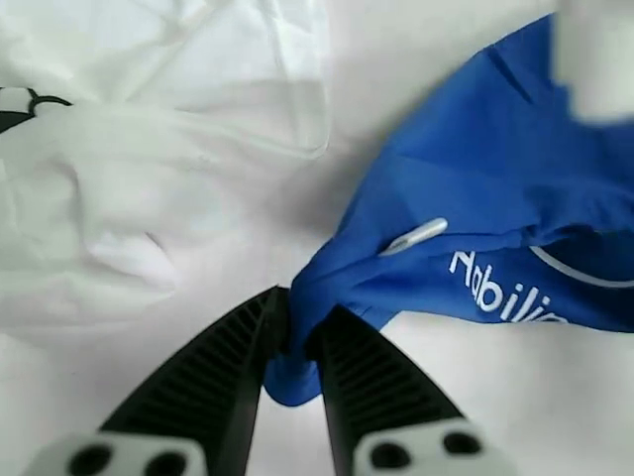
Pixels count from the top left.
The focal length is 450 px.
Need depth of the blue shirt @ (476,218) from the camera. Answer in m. Close to 0.190m.
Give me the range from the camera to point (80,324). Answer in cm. It's about 24.4cm away.
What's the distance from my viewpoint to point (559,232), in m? Point (559,232) sits about 0.205m away.
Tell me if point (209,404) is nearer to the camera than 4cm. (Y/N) N
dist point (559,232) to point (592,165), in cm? ~3.2cm
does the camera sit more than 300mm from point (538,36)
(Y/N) N
